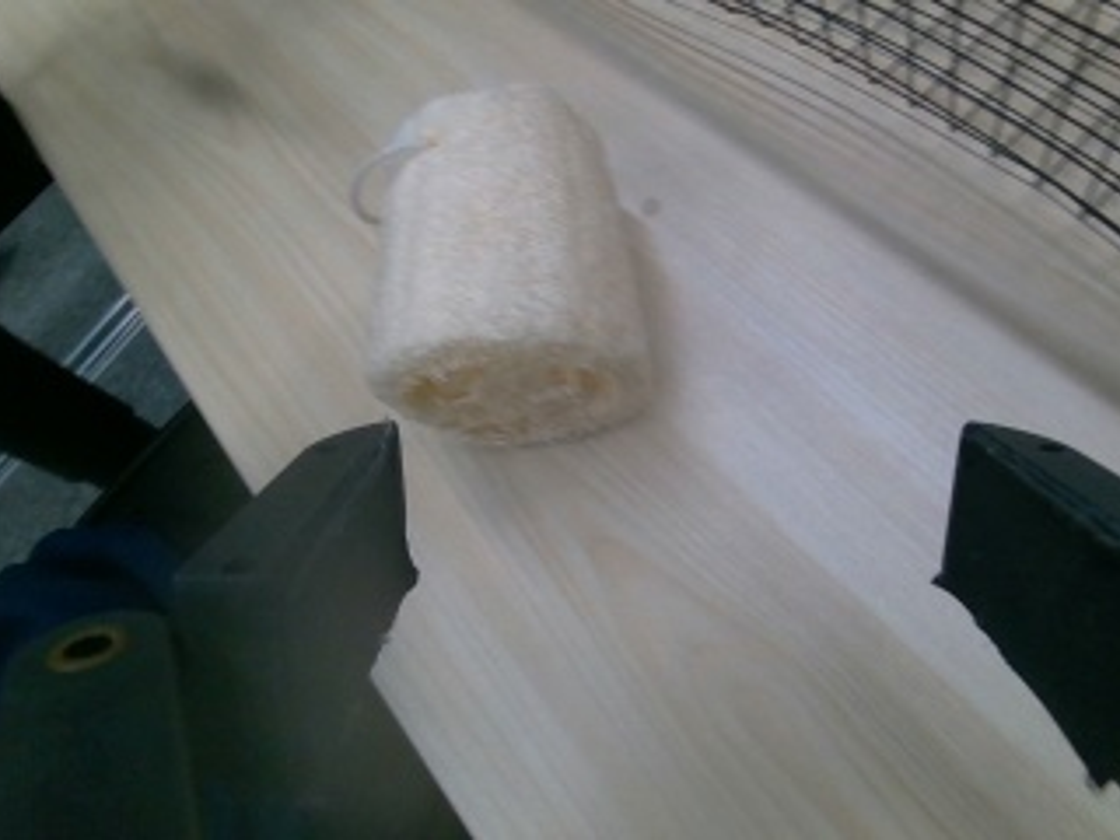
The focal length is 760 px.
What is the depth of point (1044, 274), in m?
0.18
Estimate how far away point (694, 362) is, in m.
0.21
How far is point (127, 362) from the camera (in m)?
1.30
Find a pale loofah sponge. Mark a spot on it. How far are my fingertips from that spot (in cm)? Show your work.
Where the fingertips would meet: pixel (668, 463), depth: about 11.2 cm
Pale loofah sponge: pixel (509, 358), depth: about 15.9 cm
Ahead = object depth - fingertip depth = 15.9 - 11.2 = 4.7 cm
Right of the fingertips: about -2.9 cm
Down from the fingertips: about -1.9 cm
Distance = sqrt(ahead^2 + right^2 + down^2) = sqrt(4.7^2 + (-2.9)^2 + (-1.9)^2) = 5.8 cm
